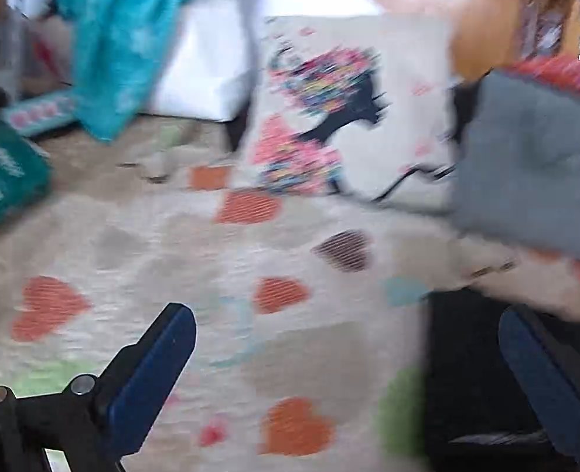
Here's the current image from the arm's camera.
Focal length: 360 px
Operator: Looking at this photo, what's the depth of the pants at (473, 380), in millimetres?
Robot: Maybe 266 mm.
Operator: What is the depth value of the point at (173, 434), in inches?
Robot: Maybe 10 in.
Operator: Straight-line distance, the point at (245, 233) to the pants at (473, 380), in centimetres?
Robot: Roughly 33 cm.
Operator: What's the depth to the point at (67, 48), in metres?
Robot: About 0.47 m from the camera.
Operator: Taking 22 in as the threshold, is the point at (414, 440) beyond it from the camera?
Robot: No
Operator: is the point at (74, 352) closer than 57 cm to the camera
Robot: Yes
